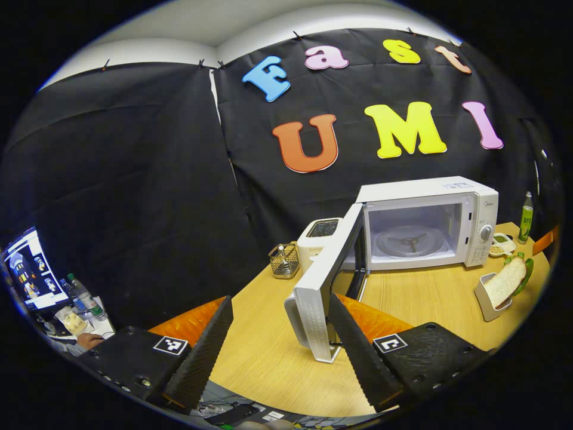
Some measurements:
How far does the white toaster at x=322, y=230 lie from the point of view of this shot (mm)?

532mm

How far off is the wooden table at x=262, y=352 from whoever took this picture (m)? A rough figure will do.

0.30m

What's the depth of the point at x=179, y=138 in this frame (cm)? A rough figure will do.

69cm

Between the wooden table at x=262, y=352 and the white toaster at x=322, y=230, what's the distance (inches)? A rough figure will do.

15in

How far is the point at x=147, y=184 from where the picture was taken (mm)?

621mm

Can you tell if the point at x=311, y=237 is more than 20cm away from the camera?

yes

